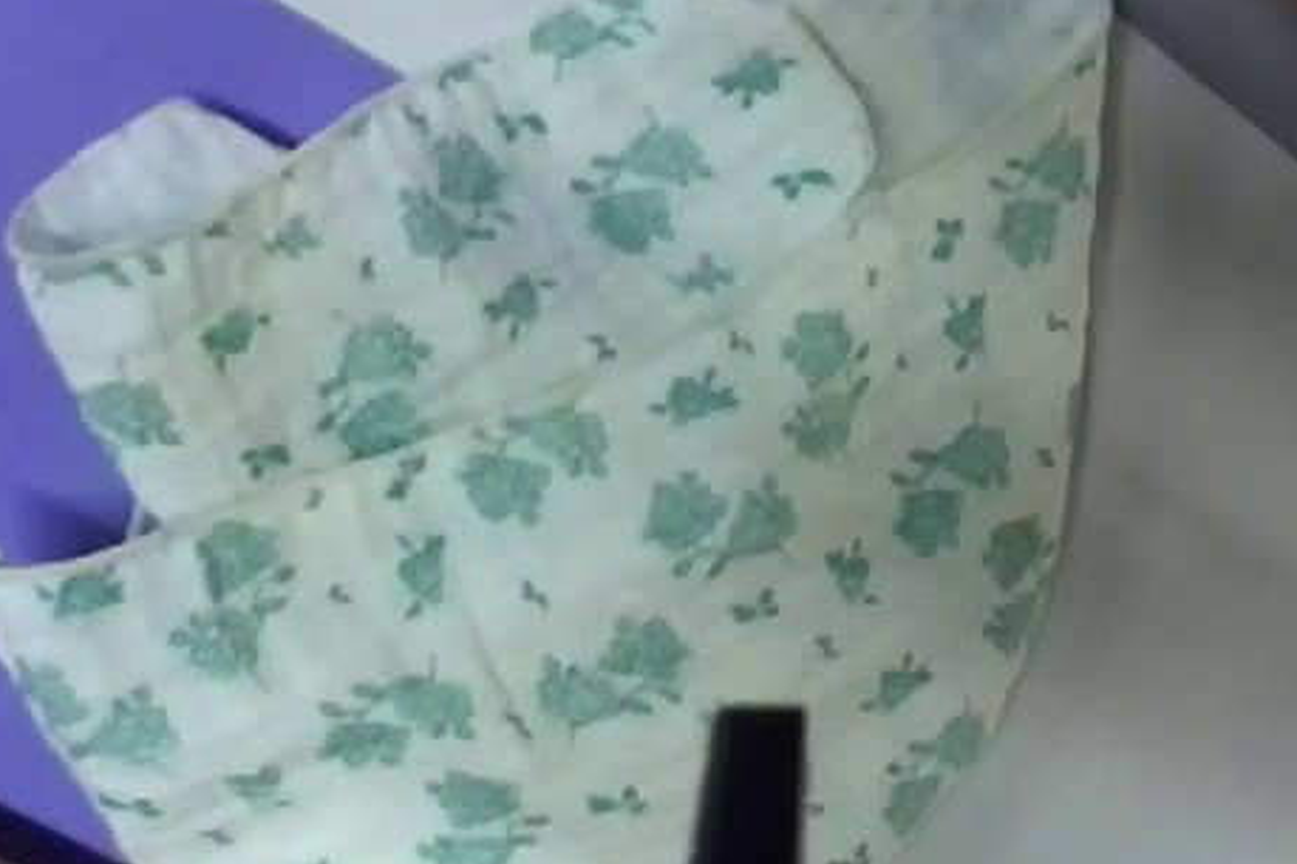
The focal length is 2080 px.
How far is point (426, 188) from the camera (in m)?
0.362
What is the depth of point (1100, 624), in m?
0.421
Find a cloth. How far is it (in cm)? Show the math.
Pixel: (576, 372)
Opposite edges: (5, 659), (1082, 300)
Span in pixels = √((1082 - 5)² + (659 - 300)²) = 1135 px
Physical span ≈ 20.8 cm
Distance from the camera = focal length × physical span / span in pixels = 2080 × 20.8 / 1135 = 38.1 cm
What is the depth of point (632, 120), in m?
0.375
